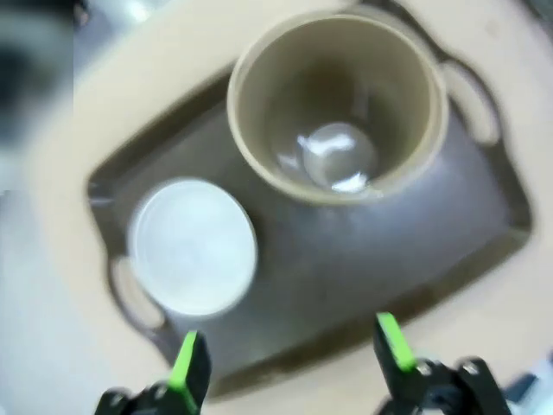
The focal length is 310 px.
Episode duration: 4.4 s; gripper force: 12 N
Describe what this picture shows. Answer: A blurry view from above shows a dark tray with handles holding a beige container and a round white dish, with two green-tipped gripper fingers at the bottom edge.
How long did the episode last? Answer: 4.4 s
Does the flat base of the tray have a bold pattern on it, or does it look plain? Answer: It looks plain, with no bold pattern.
Let me know whether the white bowl at (192, 246) is farther from the camera than 0.51 m. Answer: Nope
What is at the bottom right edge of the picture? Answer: A black gripper finger with a green tip
